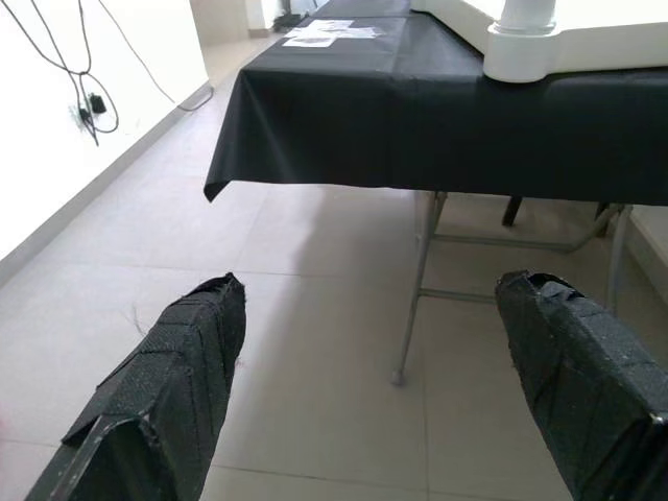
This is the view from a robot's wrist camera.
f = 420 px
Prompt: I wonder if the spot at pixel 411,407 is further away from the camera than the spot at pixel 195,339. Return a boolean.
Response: True

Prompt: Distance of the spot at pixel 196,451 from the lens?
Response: Roughly 7.3 centimeters.

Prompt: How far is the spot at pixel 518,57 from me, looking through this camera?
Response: Roughly 34.3 centimeters.

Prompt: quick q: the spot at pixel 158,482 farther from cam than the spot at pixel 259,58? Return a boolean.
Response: False

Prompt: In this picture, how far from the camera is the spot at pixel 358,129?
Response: Roughly 43.6 centimeters.

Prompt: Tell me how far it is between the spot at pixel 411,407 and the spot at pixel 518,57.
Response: Roughly 70.9 centimeters.

